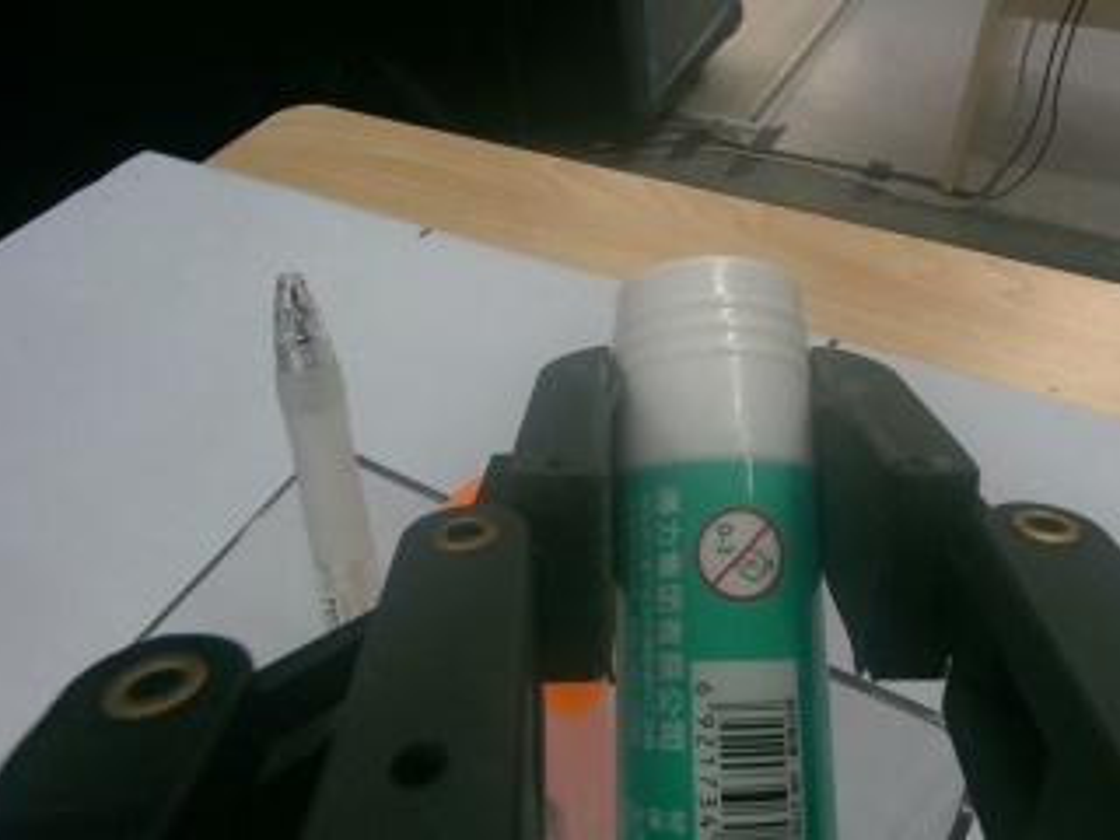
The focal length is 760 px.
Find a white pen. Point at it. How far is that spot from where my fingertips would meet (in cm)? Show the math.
Where the fingertips would meet: at (716, 478), depth ≈ 11.2 cm
White pen: at (323, 474), depth ≈ 13.7 cm
Ahead = object depth − fingertip depth = 13.7 − 11.2 = 2.5 cm
Right of the fingertips ≈ -6.9 cm
Down from the fingertips ≈ 0.1 cm
Distance = √(ahead² + right² + down²) = √(2.5² + (-6.9)² + 0.1²) = 7.3 cm
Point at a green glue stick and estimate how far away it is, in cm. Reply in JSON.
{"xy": [712, 579], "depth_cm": 8.8}
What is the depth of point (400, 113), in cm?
139.6
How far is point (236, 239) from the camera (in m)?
0.364
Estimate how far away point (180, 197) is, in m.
0.390
